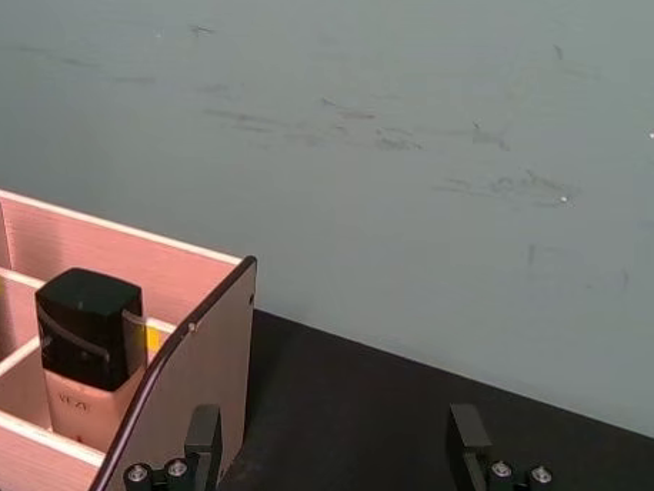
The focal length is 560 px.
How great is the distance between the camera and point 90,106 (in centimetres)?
47.6

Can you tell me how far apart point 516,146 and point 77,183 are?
38.6 cm

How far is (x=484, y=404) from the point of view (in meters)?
0.411

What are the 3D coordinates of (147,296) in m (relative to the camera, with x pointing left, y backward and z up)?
(0.101, -0.315, -0.029)

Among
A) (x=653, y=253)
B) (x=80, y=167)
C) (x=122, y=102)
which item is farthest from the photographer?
(x=80, y=167)

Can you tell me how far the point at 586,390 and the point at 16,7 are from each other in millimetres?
553

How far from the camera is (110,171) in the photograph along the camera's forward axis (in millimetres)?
498

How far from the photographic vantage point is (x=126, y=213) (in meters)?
0.513

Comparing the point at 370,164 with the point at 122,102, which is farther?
the point at 122,102

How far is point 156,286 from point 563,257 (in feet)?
0.886

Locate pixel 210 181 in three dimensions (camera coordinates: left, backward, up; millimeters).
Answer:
(97, -466, 53)

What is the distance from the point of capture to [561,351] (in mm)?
421

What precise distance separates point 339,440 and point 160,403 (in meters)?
0.174

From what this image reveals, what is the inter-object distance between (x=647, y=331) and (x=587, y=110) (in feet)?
0.530

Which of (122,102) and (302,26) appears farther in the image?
(122,102)

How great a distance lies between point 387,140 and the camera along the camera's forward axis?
1.311 ft

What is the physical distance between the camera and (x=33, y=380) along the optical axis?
267 millimetres

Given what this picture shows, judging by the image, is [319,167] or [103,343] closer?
[103,343]

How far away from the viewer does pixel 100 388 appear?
23.7 centimetres

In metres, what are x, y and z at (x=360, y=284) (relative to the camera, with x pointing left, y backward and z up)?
(-0.027, -0.457, -0.032)

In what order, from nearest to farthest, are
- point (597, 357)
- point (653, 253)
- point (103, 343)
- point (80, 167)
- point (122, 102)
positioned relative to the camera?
point (103, 343) → point (653, 253) → point (597, 357) → point (122, 102) → point (80, 167)

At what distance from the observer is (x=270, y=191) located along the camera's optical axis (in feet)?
1.476
